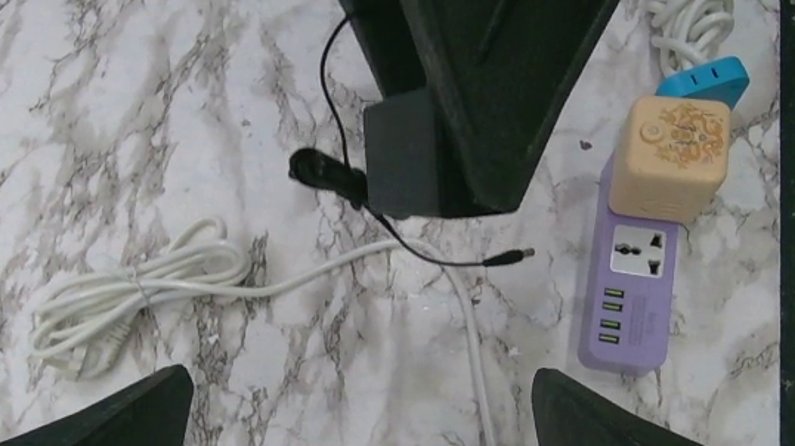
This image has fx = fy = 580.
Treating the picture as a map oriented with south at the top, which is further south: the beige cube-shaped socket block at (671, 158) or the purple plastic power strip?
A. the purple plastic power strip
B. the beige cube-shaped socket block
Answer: B. the beige cube-shaped socket block
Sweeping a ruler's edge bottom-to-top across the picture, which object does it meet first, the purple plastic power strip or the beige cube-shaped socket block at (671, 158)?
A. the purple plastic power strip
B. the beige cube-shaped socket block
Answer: A. the purple plastic power strip
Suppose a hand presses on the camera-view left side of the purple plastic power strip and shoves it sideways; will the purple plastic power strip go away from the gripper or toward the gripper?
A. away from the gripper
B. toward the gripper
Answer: A. away from the gripper
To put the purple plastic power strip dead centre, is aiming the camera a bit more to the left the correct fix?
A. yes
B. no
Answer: B. no
